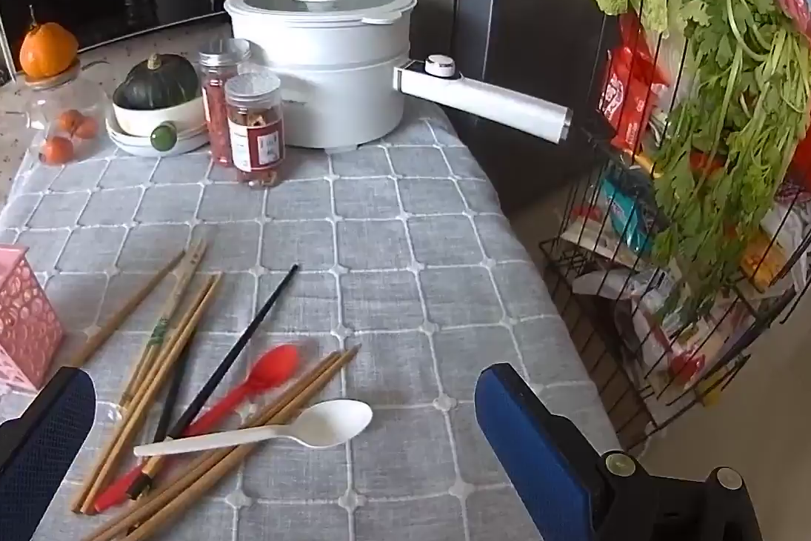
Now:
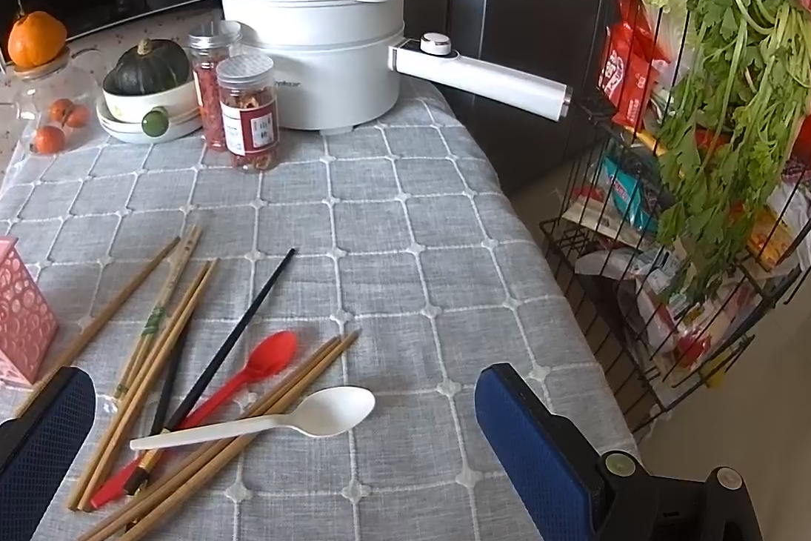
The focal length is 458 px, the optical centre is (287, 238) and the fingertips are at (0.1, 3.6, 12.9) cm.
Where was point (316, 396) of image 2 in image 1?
[316, 408]
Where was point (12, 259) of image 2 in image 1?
[23, 267]
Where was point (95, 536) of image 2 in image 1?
[96, 539]
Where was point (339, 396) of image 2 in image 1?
[338, 409]
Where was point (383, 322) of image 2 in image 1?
[382, 338]
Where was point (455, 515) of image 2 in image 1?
[447, 525]
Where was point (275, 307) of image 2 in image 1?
[277, 322]
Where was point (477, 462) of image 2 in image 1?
[470, 475]
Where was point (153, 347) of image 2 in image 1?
[158, 357]
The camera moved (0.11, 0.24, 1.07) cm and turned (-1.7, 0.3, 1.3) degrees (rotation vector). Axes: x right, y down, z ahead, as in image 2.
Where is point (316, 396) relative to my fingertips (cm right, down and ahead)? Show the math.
Match in image 1: (316, 408)
Lens distortion: small
Without the rotation = (316, 408) rotated by (1.7, -0.3, -1.3) degrees = (317, 392)
Parallax in y = 392 - 396 = -4 px, too small to triangulate
Depth by eye ~ 29.3 cm
Right of the camera ~ 1.9 cm
Down from the camera ~ 10.6 cm
Offset = (right, down, depth) - fingertips = (1.9, 10.6, 29.3) - (0.1, 3.6, 12.9) = (1.8, 7.0, 16.4) cm
Would the fingertips close on that exact spot? no
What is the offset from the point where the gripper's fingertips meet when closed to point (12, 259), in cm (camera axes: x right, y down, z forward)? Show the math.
Match in image 1: (23, 267)
Lens distortion: too large to triangulate
Depth by eye ~ 29.6 cm
Right of the camera ~ -20.5 cm
Down from the camera ~ 1.5 cm
Offset = (right, down, depth) - fingertips = (-20.5, 1.5, 29.6) - (0.1, 3.6, 12.9) = (-20.6, -2.1, 16.7) cm
Would the fingertips close on that exact spot? no
